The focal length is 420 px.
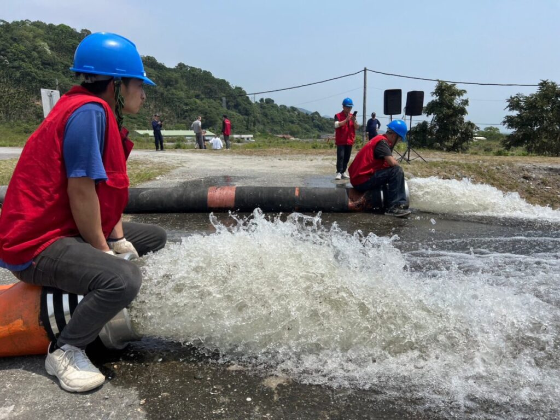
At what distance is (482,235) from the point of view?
5289mm

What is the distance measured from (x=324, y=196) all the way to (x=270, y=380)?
4.46m

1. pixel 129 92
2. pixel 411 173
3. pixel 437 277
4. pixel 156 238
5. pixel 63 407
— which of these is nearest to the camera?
pixel 63 407

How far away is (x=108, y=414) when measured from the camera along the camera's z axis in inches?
77.5

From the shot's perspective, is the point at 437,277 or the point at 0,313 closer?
the point at 0,313

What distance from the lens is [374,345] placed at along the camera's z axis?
2.48 meters

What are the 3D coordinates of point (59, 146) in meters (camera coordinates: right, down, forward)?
(-1.09, -0.32, 2.08)

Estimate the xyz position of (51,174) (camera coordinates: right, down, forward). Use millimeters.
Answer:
(-1139, -176, 2092)

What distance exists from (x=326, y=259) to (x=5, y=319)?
1.90m

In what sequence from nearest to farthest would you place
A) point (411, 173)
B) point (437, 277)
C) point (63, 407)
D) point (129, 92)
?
point (63, 407) < point (129, 92) < point (437, 277) < point (411, 173)

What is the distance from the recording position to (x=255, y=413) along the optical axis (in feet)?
6.52

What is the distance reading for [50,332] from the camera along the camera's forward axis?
2311 mm

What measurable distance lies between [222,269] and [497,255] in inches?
125

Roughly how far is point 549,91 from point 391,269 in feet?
82.9

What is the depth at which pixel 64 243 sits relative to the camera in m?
2.14

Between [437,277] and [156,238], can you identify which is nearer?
[156,238]

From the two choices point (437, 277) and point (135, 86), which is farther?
point (437, 277)

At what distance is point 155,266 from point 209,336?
1.80ft

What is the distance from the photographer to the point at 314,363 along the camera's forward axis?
2373mm

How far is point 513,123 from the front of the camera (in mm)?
24609

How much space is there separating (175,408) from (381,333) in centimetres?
123

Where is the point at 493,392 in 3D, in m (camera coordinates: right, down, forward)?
(1.07, 0.92, 2.12)

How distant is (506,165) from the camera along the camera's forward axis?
11.2 metres
